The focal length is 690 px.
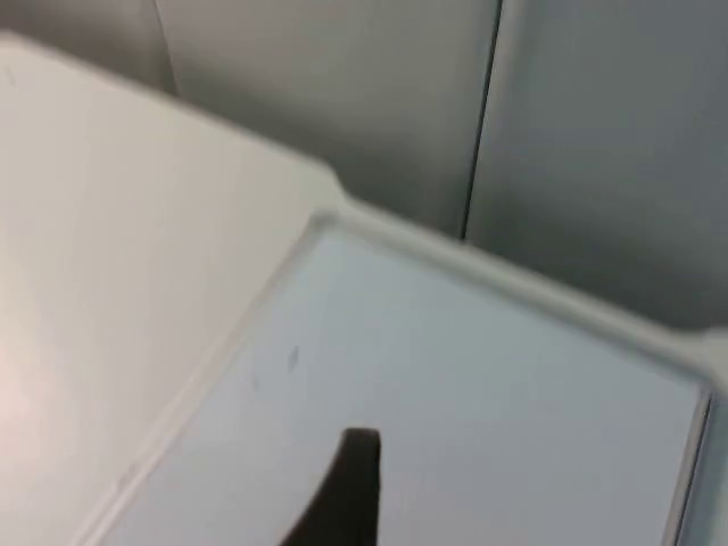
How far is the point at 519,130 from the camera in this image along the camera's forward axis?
629 millimetres

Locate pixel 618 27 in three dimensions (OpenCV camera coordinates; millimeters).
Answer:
(191, -198, 523)

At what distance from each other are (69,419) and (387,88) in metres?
0.423

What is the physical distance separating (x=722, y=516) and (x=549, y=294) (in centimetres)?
24.5

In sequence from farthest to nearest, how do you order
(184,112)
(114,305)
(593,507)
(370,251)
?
1. (184,112)
2. (370,251)
3. (114,305)
4. (593,507)

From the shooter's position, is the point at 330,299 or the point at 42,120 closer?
the point at 330,299

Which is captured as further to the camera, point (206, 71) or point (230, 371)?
point (206, 71)

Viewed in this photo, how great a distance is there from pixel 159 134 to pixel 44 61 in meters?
0.195

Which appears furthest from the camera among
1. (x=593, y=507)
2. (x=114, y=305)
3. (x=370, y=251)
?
(x=370, y=251)

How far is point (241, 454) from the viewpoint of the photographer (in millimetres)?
587

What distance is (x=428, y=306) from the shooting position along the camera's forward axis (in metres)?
0.697

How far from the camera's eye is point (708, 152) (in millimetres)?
552

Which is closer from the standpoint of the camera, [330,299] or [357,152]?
[330,299]

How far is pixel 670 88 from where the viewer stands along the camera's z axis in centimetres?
53.3

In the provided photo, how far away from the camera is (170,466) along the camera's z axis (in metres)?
0.580

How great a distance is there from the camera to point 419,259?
743mm

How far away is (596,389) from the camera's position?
0.634 m

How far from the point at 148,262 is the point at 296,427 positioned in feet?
0.864

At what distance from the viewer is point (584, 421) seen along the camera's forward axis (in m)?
0.611

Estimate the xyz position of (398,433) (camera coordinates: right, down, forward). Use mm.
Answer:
(31, 122, 600)

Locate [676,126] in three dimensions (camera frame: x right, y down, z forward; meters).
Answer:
(0.247, -0.131, 0.552)

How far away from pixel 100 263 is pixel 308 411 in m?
0.293

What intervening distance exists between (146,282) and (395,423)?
303mm
